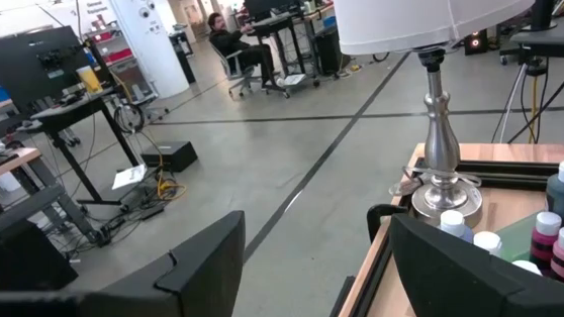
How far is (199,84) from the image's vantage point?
605.4 cm

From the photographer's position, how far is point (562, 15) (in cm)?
98.6

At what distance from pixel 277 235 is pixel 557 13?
1648mm

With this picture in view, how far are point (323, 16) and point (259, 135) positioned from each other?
70.43 inches

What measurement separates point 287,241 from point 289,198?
0.44 meters

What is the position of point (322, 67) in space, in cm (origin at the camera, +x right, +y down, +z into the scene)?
(55.0, -122.2, 441.3)

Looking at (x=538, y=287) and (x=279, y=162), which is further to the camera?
(x=279, y=162)

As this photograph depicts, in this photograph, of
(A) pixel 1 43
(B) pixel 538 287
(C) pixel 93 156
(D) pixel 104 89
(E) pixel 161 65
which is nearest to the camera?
(B) pixel 538 287

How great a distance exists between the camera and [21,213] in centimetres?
215.3

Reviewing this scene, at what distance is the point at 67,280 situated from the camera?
222.1 centimetres

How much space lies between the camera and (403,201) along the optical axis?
67.6 cm

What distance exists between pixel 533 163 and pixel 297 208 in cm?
163.6

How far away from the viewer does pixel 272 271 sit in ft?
5.87

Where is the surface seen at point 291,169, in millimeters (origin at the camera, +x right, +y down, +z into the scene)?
(79, 89, 2678)

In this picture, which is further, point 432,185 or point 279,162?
point 279,162

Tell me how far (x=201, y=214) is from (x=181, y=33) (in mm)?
4253

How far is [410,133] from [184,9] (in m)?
4.92

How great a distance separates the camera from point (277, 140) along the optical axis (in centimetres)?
321.8

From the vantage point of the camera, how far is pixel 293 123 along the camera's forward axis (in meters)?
3.48

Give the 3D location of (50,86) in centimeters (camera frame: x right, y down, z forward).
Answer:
(-167.1, -51.9, 238.8)

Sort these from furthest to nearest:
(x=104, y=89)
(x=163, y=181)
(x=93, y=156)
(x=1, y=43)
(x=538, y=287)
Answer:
1. (x=93, y=156)
2. (x=163, y=181)
3. (x=104, y=89)
4. (x=1, y=43)
5. (x=538, y=287)

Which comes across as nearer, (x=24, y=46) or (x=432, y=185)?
(x=432, y=185)

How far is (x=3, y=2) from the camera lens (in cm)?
417.4
